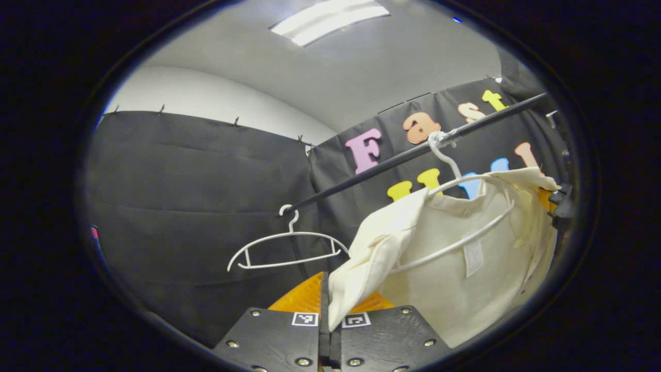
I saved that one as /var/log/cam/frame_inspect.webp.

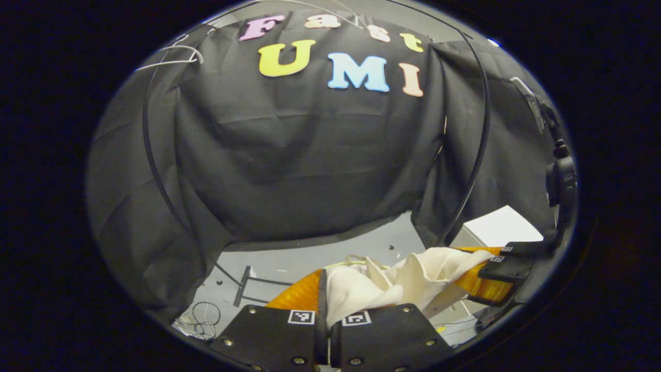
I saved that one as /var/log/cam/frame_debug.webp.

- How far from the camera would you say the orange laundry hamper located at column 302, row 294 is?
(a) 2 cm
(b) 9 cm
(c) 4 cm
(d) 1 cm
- b
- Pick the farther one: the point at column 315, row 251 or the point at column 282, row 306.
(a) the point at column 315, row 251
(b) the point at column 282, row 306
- a
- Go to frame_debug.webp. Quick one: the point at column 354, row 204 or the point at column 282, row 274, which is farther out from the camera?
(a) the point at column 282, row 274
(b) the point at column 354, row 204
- b
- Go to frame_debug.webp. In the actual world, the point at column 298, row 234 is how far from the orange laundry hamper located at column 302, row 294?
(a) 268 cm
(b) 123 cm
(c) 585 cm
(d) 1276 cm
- b
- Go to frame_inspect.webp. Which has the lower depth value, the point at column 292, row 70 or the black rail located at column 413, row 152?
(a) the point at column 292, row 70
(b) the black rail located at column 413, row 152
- b
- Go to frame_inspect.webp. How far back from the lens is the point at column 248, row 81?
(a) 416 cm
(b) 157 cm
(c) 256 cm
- b
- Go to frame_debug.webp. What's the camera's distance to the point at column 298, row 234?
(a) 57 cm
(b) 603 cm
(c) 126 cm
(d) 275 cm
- c
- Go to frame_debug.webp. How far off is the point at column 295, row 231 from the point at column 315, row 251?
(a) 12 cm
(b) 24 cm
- b
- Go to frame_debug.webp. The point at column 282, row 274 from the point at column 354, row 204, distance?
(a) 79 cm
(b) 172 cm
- a
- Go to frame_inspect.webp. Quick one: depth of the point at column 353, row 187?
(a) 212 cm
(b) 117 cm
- b
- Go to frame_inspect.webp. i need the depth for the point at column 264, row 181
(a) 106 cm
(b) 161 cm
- a
